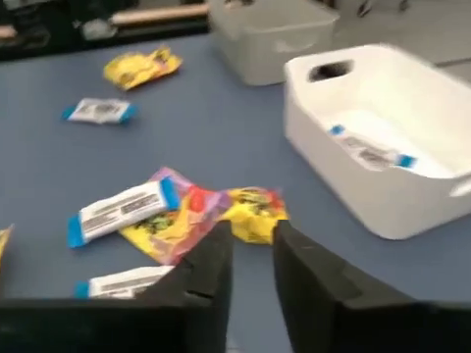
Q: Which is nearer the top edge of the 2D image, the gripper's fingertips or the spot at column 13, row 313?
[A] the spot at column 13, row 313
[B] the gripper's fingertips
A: [B]
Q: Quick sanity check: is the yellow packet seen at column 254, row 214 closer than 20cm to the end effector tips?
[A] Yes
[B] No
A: [A]
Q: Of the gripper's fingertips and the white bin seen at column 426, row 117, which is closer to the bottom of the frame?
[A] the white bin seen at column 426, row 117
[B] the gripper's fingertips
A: [B]
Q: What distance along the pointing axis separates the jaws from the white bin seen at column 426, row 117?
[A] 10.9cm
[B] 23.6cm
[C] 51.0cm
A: [B]
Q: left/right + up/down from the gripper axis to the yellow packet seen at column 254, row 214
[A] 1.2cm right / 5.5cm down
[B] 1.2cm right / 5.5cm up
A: [A]
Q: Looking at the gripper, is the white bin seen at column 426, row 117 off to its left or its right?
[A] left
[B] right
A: [B]
